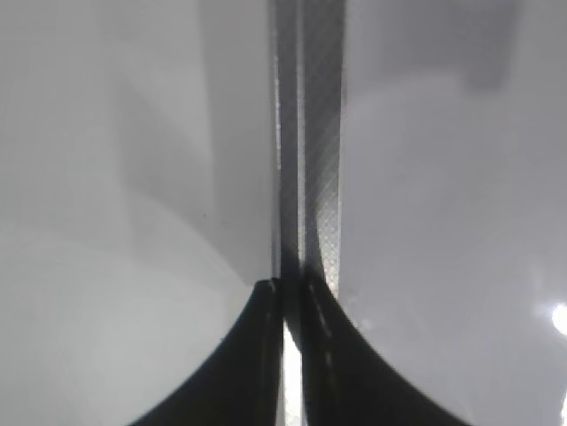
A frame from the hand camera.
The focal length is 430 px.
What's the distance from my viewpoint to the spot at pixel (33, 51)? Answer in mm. Its depth is about 98 mm.
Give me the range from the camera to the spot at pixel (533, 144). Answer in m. 0.113 m.
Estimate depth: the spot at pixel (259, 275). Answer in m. Depth: 0.121 m.
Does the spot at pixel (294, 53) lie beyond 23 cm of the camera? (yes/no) no
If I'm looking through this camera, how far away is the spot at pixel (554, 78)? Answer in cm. 10.7 cm, roughly.
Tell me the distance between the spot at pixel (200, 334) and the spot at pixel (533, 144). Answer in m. ~0.104 m
